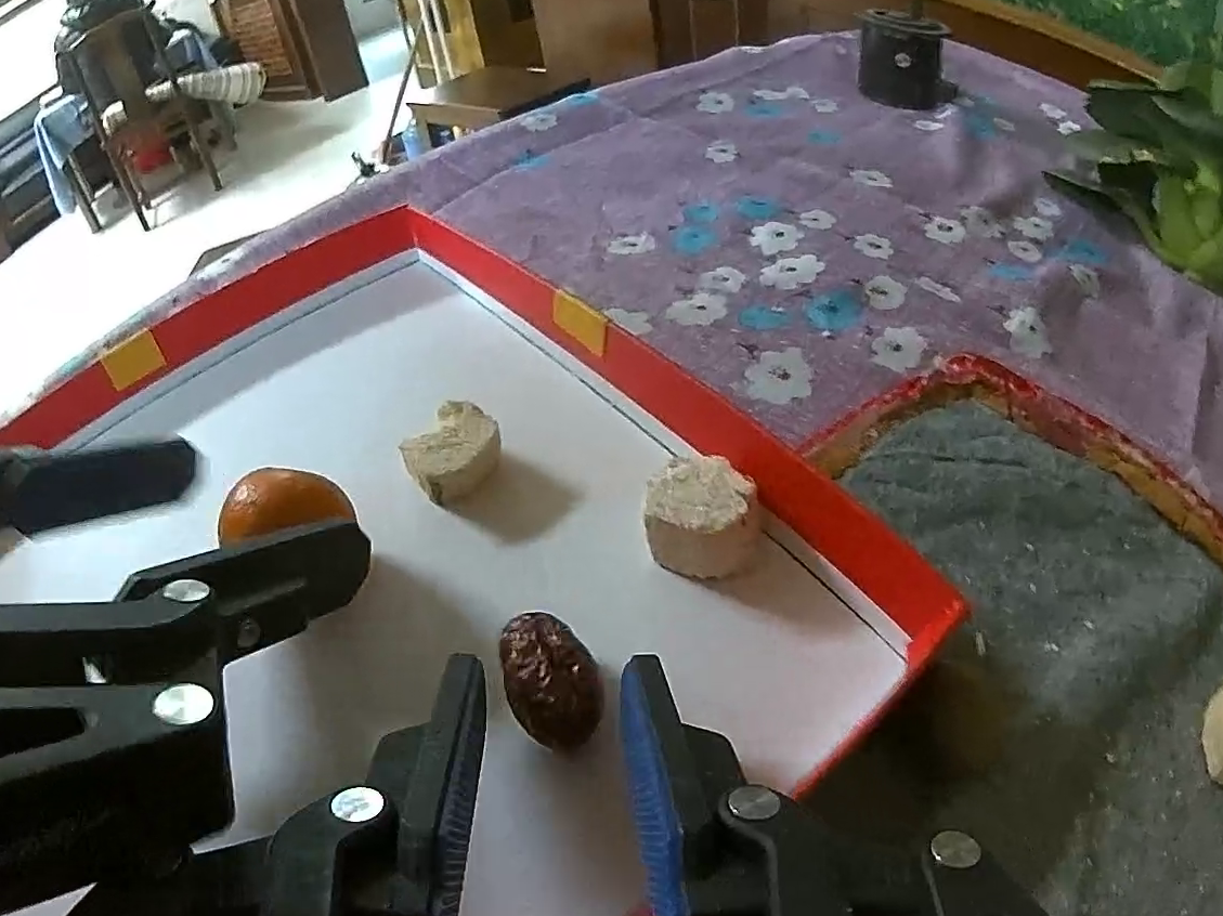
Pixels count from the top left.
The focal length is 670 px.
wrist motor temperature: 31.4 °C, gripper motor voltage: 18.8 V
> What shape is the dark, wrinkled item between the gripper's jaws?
It is oval.
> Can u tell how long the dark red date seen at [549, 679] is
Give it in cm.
Somewhere around 3.0 centimetres.
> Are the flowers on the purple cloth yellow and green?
No, they're white and blue.
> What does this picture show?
A black gripper reaches over a shallow white tray with red edges that holds a few small food-like items, with a flowered cloth and a room with furniture behind it.
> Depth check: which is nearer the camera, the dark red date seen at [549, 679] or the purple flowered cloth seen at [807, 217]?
It's the dark red date.
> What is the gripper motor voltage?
18.8 V
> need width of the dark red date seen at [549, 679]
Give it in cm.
About 1.9 centimetres.
